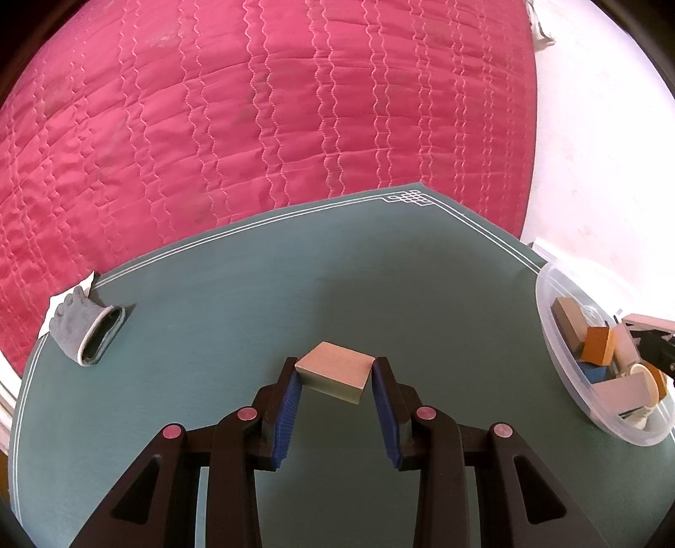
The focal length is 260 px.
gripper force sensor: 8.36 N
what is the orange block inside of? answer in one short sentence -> The orange block is in the clear plastic bowl.
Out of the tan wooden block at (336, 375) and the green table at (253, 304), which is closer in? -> tan wooden block
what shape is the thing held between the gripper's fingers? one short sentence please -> It is a rectangular block.
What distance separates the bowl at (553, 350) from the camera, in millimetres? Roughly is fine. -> 130
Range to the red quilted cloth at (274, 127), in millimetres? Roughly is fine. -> 325
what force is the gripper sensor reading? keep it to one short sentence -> The gripper force sensor reads 8.36 N.
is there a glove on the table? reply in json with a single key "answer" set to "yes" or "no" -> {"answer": "yes"}
